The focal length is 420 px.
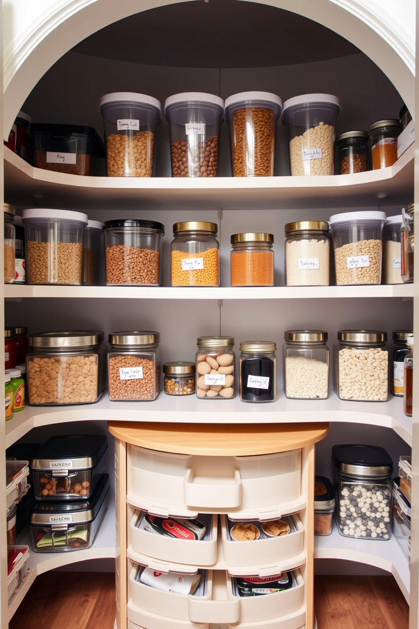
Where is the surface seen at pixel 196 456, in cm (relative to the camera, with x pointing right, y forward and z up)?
(-4, 134, -45)

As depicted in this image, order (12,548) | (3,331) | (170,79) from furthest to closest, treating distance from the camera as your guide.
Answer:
(170,79)
(12,548)
(3,331)

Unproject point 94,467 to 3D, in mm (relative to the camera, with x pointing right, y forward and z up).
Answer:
(-418, 1541, -555)

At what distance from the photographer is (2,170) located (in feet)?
3.30

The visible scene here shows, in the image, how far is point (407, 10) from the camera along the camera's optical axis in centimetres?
103

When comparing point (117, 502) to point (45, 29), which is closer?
point (45, 29)

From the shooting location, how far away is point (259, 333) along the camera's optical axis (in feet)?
5.91

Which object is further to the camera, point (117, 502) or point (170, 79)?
point (170, 79)

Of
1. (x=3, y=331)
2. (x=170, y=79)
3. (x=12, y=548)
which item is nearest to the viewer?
(x=3, y=331)

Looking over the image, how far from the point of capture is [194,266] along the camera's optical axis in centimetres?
144

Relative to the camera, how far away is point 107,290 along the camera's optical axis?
55.8 inches

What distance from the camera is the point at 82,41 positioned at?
1696mm

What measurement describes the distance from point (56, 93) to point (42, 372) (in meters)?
1.18

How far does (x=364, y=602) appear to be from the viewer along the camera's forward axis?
1661mm

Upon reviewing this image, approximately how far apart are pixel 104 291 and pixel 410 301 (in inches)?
48.9

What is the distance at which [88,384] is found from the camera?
4.85 ft

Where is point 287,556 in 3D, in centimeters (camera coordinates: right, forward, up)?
(24, 133, -76)

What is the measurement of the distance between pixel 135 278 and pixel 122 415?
46 centimetres

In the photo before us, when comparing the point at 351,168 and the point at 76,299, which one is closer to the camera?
the point at 351,168

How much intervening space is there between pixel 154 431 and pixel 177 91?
4.51 feet

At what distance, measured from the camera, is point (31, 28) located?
105 cm

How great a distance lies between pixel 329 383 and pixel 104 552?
1047 millimetres

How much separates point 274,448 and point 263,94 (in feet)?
3.74
